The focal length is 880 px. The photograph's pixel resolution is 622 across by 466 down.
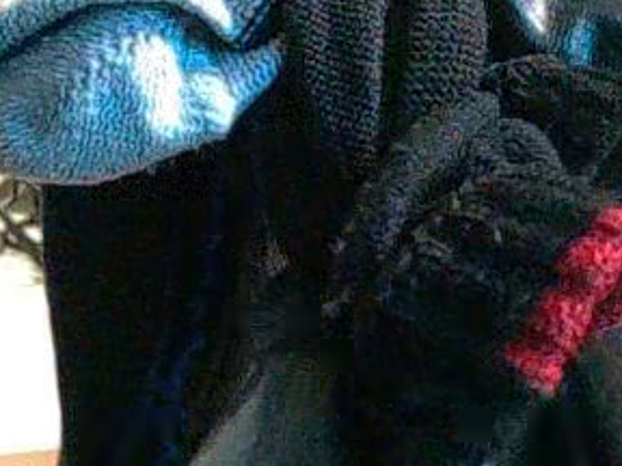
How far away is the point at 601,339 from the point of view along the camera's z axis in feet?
0.23

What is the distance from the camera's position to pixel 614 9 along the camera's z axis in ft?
0.33

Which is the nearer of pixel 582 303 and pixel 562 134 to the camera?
pixel 582 303

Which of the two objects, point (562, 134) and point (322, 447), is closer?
point (322, 447)

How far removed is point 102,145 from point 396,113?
0.089 feet

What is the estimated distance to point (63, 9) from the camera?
75 mm

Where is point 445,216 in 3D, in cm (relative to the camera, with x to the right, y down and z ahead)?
(1.0, -0.1, 6.7)

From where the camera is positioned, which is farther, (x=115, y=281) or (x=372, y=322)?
(x=115, y=281)

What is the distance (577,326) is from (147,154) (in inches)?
1.58

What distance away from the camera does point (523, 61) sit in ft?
0.31

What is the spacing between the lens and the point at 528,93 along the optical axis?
3.54 inches

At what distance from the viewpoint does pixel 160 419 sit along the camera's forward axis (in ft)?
0.41

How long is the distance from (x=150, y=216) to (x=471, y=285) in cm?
5.2

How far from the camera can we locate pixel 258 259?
101mm

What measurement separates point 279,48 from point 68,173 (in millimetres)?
23

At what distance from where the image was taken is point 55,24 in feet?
0.25

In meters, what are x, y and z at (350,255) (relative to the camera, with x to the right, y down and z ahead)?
(0.003, 0.002, 0.072)

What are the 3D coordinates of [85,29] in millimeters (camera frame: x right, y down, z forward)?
(-19, -18, 77)

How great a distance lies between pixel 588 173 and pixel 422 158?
2.4cm

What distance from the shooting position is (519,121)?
0.08 meters
